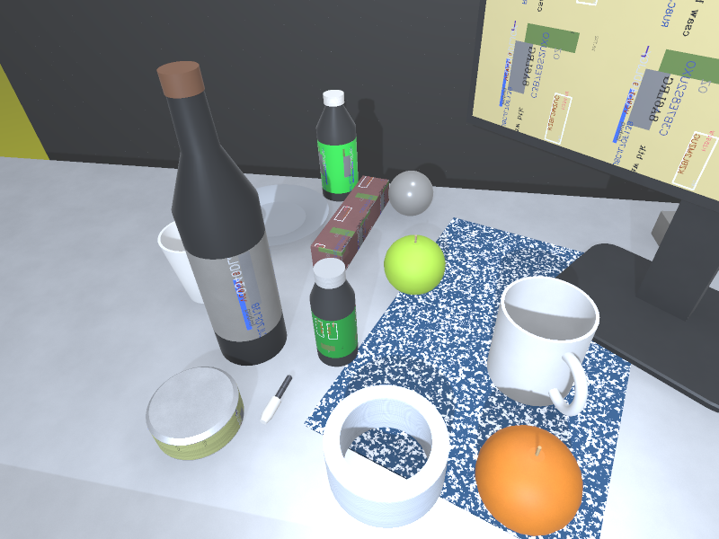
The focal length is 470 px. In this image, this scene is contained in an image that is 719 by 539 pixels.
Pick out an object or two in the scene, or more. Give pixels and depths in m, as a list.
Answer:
- ball [411, 193]: 0.670 m
- bottle [221, 227]: 0.395 m
- box [351, 221]: 0.645 m

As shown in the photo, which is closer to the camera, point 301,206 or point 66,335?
point 66,335

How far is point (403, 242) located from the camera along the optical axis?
0.554m

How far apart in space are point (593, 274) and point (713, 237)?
0.141 m

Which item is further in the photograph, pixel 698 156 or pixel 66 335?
pixel 66 335

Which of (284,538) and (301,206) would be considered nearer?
(284,538)

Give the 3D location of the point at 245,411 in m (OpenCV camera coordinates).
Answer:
(-0.113, 0.142, 0.469)

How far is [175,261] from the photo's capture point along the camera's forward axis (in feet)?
1.758

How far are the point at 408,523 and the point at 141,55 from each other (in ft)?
3.552

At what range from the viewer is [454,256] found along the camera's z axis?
0.636m

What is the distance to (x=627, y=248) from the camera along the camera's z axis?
63.9 cm

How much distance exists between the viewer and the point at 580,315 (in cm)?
45.2

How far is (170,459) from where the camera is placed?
0.434 meters

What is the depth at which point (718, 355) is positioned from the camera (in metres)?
0.484

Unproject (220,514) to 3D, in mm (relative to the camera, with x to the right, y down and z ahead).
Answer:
(-116, 205, 396)

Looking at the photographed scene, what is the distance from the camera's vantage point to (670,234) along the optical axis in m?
0.489

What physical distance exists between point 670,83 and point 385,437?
0.409 metres

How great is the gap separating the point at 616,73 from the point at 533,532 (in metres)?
0.409
